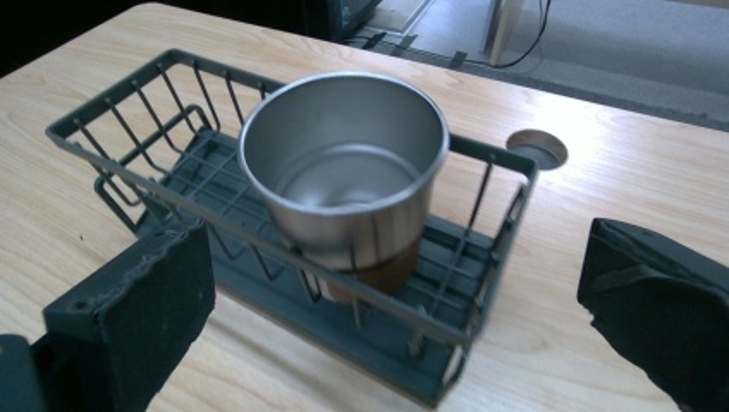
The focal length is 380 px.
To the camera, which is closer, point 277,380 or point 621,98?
point 277,380

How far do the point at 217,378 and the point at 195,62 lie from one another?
19.0 cm

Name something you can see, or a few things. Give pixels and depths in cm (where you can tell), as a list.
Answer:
- black wire basket [110, 129]
- shiny steel cup [344, 177]: 19.1 cm

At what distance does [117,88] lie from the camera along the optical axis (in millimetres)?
213

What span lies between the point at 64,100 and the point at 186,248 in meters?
0.431

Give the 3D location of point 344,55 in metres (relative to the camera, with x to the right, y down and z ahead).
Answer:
(-0.021, -0.168, 0.417)

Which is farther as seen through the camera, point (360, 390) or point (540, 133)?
point (540, 133)

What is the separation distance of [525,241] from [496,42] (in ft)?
5.034

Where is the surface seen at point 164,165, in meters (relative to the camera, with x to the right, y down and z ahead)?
(-0.173, -0.035, 0.322)

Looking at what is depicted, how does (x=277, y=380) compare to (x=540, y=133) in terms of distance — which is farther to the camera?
(x=540, y=133)

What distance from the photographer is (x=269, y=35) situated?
1.489ft

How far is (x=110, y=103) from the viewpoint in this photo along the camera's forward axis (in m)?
0.210

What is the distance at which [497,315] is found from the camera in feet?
0.745

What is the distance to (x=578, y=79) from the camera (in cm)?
150.2

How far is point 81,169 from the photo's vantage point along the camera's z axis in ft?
1.051

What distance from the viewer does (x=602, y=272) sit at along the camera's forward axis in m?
0.078

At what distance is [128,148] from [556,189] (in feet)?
1.199

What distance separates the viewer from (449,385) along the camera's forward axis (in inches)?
6.71
